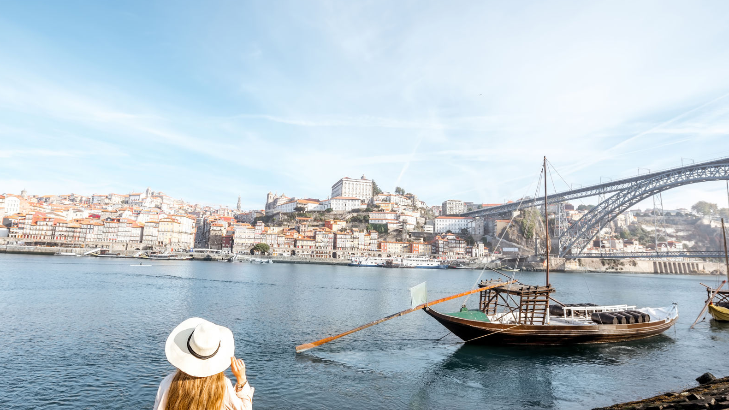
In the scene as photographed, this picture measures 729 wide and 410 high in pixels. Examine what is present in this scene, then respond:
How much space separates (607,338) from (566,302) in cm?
1550

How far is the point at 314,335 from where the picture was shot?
54.4 feet

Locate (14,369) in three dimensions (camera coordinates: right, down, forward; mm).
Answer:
(-9212, 4324, 10674)

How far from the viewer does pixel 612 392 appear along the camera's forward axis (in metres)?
11.0

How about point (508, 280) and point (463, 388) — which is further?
point (508, 280)

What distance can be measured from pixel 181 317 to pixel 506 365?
1479 centimetres

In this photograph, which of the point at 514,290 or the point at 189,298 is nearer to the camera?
the point at 514,290

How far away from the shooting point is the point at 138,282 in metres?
35.4

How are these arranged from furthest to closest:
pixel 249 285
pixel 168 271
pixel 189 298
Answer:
pixel 168 271
pixel 249 285
pixel 189 298

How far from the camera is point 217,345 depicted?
7.38ft

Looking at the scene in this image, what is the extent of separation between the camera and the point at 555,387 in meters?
11.2

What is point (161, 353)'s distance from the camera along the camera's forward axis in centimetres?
1288

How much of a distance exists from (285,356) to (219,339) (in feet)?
38.3

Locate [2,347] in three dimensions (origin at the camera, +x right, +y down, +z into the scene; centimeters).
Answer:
(-1136, 446, 1272)

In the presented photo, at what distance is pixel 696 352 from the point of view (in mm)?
16368

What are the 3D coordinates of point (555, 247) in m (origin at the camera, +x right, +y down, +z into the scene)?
(35.19, 8.01, 79.34)

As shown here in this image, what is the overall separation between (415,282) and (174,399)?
49117mm

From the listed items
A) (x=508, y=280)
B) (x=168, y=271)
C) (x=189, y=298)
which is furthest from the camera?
(x=168, y=271)

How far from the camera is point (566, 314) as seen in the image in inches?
687

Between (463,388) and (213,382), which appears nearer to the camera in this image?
(213,382)

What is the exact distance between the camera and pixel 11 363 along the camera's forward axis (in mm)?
11109

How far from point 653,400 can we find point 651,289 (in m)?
51.5

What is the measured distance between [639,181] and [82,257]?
295 ft
